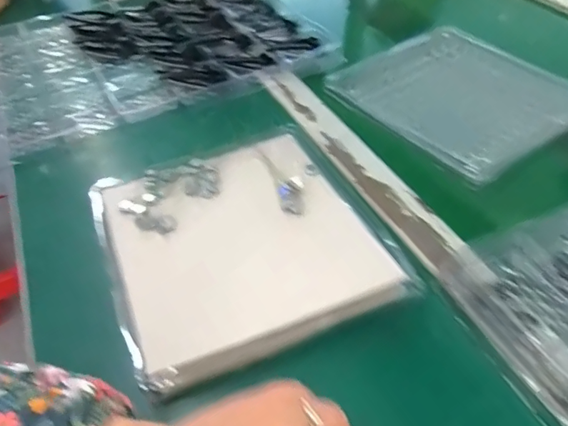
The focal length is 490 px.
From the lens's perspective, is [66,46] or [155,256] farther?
[66,46]

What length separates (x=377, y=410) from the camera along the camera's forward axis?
38.4 centimetres

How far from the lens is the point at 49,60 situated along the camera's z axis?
62.7 centimetres

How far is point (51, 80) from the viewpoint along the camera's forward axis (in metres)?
0.586

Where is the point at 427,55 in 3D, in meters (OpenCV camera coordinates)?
(0.173, -0.195, 0.619)

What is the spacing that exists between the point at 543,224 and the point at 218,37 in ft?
1.510

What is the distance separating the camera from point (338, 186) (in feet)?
1.459

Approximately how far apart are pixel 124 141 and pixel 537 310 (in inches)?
16.22

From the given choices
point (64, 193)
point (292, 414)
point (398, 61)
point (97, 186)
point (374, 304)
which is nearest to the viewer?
point (292, 414)

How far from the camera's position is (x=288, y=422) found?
245 millimetres

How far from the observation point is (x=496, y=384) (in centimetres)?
37.2

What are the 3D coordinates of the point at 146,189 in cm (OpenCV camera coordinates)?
(-12.5, -2.2, 43.1)

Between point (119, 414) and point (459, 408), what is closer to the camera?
point (119, 414)

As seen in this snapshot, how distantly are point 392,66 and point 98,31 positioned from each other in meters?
0.418

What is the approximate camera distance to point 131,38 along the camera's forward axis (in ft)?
2.160

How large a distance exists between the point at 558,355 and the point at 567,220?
12.0cm

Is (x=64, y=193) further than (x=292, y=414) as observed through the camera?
Yes

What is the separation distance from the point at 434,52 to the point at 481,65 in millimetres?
57

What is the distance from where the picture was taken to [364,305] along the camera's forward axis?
0.365 metres

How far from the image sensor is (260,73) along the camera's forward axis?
1.878 ft

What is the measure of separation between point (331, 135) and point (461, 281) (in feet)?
0.680

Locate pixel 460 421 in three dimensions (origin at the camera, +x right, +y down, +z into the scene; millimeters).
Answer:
(121, 145, 377)

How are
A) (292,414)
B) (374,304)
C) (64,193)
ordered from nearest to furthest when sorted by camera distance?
(292,414)
(374,304)
(64,193)
